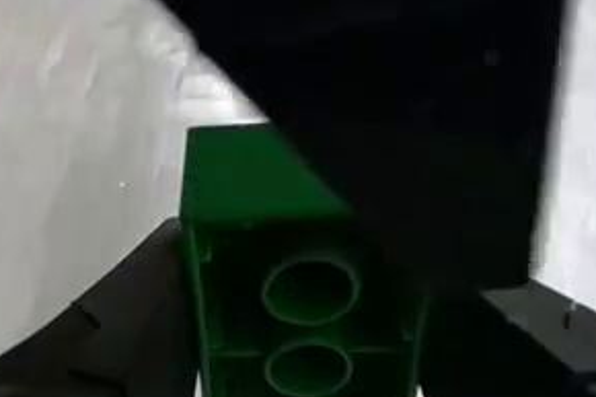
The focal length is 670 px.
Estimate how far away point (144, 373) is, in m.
0.067
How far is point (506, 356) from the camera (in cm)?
7.2
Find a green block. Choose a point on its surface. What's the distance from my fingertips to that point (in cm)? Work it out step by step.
Where the fingertips would meet: pixel (297, 254), depth: about 10.9 cm
Green block: pixel (307, 311), depth: about 9.1 cm
Ahead = object depth - fingertip depth = 9.1 - 10.9 = -1.8 cm
Right of the fingertips: about 0.0 cm
Down from the fingertips: about 0.5 cm
Total distance = sqrt(ahead^2 + right^2 + down^2) = sqrt((-1.8)^2 + 0.0^2 + 0.5^2) = 1.9 cm
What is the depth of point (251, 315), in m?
0.096
